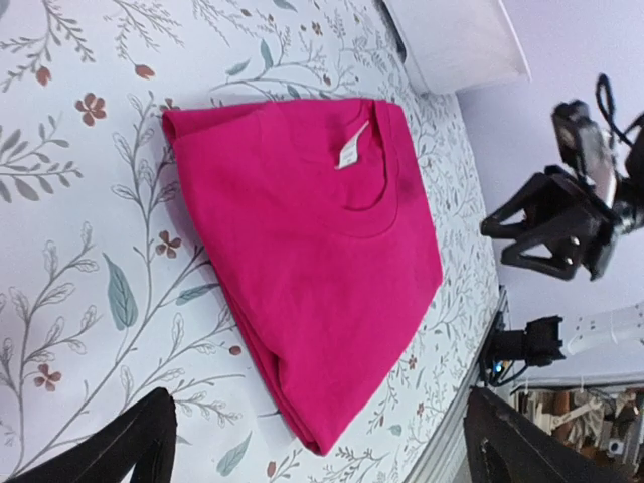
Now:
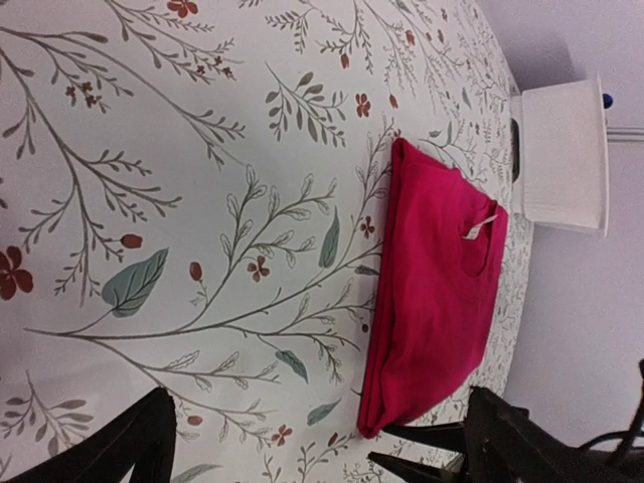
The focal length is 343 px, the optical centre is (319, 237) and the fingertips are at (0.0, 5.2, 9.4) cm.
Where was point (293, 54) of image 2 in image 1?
out of view
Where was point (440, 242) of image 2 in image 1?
[283, 203]
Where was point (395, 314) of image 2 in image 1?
[254, 328]
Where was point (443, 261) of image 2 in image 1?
[301, 222]
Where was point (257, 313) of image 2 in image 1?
[76, 418]
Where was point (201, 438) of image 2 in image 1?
out of view
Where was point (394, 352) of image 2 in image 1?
[283, 367]
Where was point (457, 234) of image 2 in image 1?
[314, 176]
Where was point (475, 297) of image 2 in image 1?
[385, 226]
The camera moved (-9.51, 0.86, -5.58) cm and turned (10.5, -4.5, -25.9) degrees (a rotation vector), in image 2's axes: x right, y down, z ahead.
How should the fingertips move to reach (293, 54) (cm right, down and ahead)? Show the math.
Match in image 1: out of view, so can't triangulate
Depth by eye: about 16.4 cm
Right of the camera: about -1.4 cm
Down from the camera: about -9.6 cm
From the fingertips = (right, down, depth) - fingertips = (-1.4, -9.6, 16.4) - (0.0, 5.2, 9.4) = (-1.4, -14.8, 7.0) cm
Between the fingers? no
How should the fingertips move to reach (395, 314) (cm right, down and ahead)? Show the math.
Match in image 1: (254, 328)
Lens distortion: small
With the camera's turn undone = (254, 328) rotated by (-10.5, 4.5, 25.9) degrees = (229, 361)
Shift in x = 229 - 395 = -166 px
Pixels from centre = 229 - 319 = -90 px
Depth = (focal length * move right - pixels from centre * move ahead) / shift = (343 * (-9.51) - (-90) * (-5.58)) / (-166) = (-3261.93 - 502.2) / (-166) = -3764.13 / (-166) = 22.7 cm
Right of the camera: about 5.3 cm
Down from the camera: about 5.3 cm
From the fingertips = (right, down, depth) - fingertips = (5.3, 5.3, 22.7) - (0.0, 5.2, 9.4) = (5.3, 0.1, 13.3) cm
Between the fingers? no
